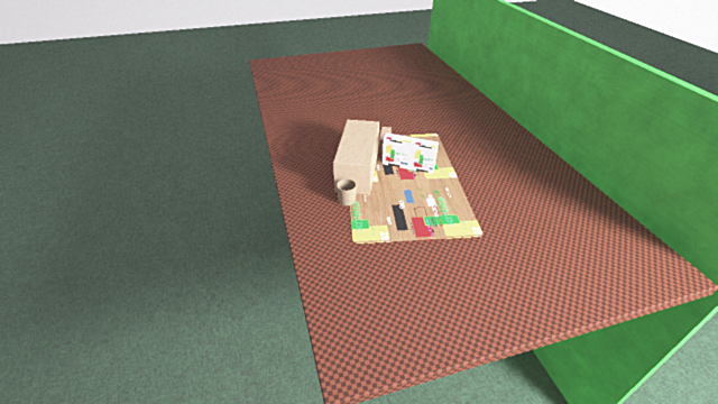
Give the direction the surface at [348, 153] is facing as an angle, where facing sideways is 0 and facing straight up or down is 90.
around 90°
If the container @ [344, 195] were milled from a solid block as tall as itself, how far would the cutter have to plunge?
around 4.7cm
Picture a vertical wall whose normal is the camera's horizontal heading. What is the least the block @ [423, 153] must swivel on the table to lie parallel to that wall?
around 19°
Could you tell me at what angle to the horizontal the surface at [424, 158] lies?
around 90°
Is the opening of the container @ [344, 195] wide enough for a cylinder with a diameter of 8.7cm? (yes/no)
no
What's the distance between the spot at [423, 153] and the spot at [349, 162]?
around 22.8cm
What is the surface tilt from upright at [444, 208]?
around 90°
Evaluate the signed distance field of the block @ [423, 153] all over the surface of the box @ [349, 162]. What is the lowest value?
around 2.0cm
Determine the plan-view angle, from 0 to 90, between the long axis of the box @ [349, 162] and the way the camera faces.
around 8°
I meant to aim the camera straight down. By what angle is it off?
around 49°
